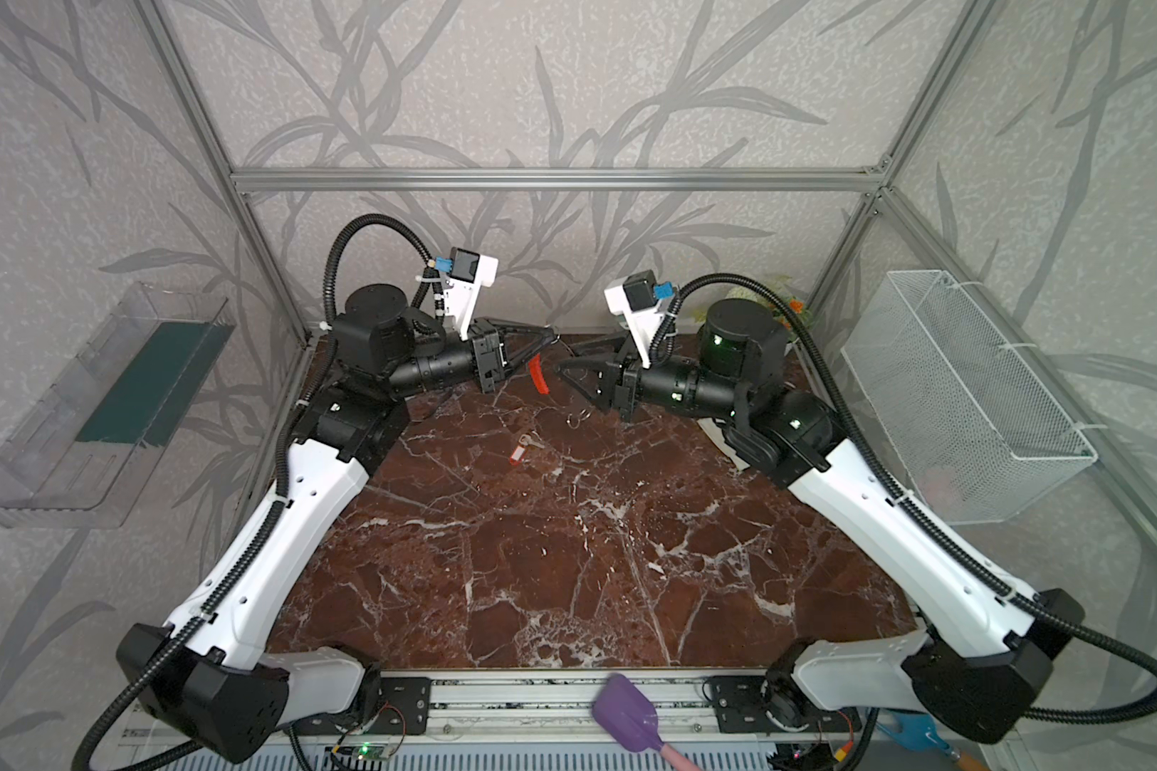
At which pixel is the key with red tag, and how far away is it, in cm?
(525, 441), 105.0 cm
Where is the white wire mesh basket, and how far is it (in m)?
(987, 453), 0.631 m
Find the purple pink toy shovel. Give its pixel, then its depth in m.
(621, 711), 0.736 m
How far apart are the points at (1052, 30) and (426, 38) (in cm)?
86.2
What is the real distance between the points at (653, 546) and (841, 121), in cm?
80.9
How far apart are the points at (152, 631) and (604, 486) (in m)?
0.727
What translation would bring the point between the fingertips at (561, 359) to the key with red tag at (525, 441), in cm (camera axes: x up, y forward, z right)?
-14.9, 44.2, -4.6
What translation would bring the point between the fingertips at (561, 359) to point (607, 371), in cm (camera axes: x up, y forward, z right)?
-1.5, -6.4, 4.4
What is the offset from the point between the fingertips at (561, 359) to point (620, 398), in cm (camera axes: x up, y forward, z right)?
-4.3, -7.0, 5.6
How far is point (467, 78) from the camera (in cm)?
85.9
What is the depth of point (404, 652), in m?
0.800
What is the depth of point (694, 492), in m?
0.981
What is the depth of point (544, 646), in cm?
80.9
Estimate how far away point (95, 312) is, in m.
0.693
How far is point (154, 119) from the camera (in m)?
0.807
